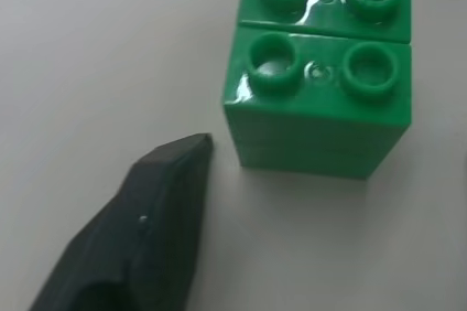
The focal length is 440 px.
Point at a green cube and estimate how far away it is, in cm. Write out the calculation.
Position in the image: (322, 81)
Endpoints: (229, 58), (410, 76)
Apparent size = √((410 − 229)² + (76 − 58)²) = 182 px
Actual size ≈ 3.2 cm
Depth = focal length × actual size / apparent size = 440 × 3.2 / 182 = 7.7 cm
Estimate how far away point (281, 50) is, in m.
0.08
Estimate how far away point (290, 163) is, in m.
0.09
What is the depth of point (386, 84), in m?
0.07
